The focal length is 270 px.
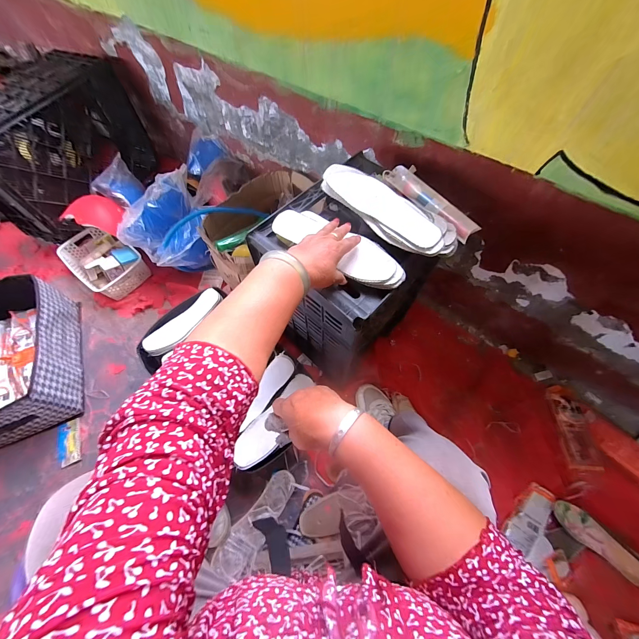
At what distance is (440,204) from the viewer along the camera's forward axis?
50.5cm

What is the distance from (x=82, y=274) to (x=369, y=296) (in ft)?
3.546

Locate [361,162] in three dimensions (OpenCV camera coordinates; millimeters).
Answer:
(92, -345, 598)

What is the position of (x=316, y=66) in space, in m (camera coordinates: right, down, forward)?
(-0.007, -0.585, 0.628)

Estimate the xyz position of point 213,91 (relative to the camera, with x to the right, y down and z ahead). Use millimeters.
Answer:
(-343, -737, 877)

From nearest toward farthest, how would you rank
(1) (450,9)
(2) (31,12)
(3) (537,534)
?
(1) (450,9) < (3) (537,534) < (2) (31,12)

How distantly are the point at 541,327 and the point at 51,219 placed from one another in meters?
1.650

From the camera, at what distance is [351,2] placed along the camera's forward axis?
50.6 cm

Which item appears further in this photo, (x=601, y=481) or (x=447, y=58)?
(x=601, y=481)

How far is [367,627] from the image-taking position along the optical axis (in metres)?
0.197

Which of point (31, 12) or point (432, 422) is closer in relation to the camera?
point (432, 422)

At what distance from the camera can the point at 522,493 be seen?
2.362 ft

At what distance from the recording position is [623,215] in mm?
485

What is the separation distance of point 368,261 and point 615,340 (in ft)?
2.288

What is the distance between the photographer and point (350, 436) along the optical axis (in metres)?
0.291

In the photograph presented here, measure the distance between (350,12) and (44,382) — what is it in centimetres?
109.2

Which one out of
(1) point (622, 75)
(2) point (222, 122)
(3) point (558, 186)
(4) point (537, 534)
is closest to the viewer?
(1) point (622, 75)

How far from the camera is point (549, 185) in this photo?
0.528 m

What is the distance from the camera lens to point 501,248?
67.9 centimetres

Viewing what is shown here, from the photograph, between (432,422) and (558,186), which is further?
(432,422)

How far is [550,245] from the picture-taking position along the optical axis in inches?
23.92

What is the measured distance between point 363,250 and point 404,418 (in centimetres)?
37.2

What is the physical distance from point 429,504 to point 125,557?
24.6cm
